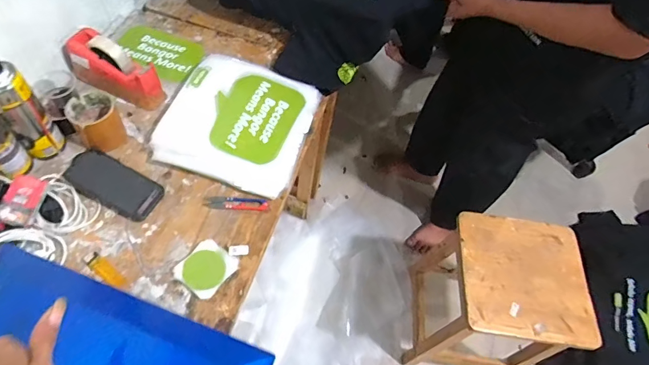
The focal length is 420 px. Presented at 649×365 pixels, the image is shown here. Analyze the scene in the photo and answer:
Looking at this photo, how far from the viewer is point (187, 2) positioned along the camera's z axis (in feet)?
3.307

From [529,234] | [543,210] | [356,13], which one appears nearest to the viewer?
[356,13]

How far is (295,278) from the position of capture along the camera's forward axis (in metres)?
1.374

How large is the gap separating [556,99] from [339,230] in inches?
31.48

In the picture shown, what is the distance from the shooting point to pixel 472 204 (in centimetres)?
130.4

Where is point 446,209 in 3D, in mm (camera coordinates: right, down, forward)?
(395, 87, 1394)

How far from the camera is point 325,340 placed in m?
1.323

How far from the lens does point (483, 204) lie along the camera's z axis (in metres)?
1.275

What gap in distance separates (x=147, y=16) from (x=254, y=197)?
57.1 centimetres

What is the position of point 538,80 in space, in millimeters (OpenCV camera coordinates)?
(640, -307, 1286)

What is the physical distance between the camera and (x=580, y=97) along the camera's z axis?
47.53 inches

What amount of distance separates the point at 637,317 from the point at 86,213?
1580 mm

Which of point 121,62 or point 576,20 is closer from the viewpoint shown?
point 576,20

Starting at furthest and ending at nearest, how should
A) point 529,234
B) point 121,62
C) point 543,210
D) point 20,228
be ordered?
point 543,210
point 529,234
point 121,62
point 20,228

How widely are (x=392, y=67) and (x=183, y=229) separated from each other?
1.431m

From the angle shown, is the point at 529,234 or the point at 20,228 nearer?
the point at 20,228

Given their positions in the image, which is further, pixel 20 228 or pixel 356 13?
pixel 356 13

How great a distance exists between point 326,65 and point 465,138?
479mm

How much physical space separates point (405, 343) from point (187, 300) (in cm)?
87.8

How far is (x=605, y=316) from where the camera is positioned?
1.382 meters

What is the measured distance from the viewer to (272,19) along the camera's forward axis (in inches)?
39.11

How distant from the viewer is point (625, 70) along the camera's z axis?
1.063 m

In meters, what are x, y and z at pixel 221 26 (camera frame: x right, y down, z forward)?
(-0.250, -0.376, 0.989)
